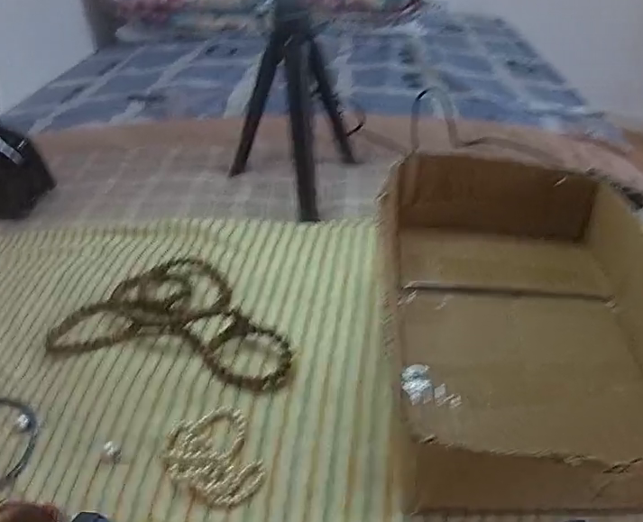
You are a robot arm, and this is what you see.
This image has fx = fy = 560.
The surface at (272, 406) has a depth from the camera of 28.9 centimetres.
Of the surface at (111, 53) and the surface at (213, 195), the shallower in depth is the surface at (213, 195).
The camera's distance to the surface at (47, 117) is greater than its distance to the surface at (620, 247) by 42.7 centimetres.
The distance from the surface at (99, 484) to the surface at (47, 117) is 70.9 centimetres.
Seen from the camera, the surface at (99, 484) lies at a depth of 24.7 centimetres.
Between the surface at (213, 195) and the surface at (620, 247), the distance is 34.1 centimetres.
